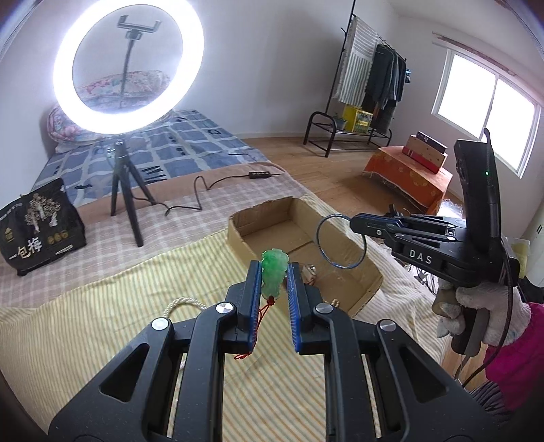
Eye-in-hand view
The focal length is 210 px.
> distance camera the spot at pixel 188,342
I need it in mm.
60 mm
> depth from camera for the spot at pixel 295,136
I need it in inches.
86.5 in
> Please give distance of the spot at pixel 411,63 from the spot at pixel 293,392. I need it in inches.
145.2 in
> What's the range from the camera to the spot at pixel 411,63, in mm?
1984 mm
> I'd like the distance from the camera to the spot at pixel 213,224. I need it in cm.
43.3 cm
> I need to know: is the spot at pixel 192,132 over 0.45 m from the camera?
yep
